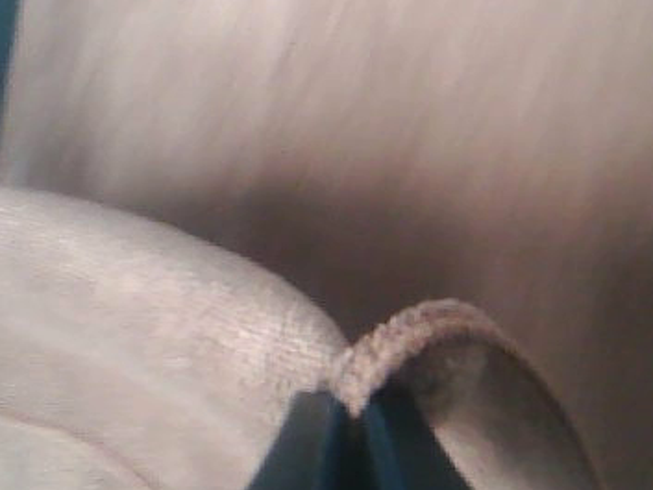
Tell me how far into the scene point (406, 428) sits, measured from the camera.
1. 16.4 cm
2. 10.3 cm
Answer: 2
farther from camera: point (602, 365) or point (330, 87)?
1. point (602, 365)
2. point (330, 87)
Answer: 2
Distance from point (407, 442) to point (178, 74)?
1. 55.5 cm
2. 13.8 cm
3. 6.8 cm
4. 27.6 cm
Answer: 4
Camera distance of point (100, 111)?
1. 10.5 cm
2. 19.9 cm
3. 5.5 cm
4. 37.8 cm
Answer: 4
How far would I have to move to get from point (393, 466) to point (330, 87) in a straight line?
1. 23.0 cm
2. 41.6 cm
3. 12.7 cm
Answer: 1
